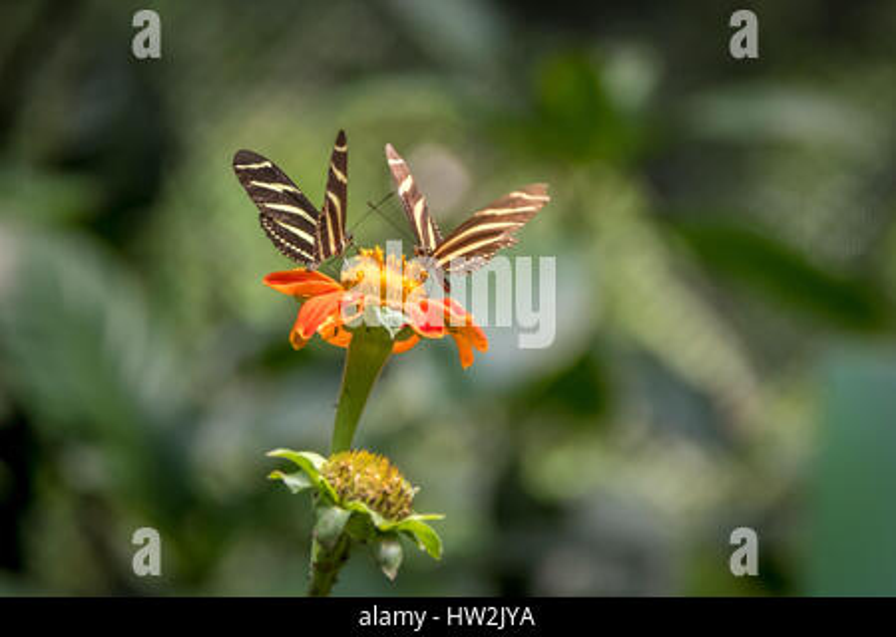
The Euclidean distance from the zebra longwing butterfly at pixel (472, 229) to the orange flower at pixel (377, 293) measures 5.2 cm.
The overall length of the orange flower works out to 6.1 cm.
The z-distance from the camera to the orange flower is 44.1 cm.
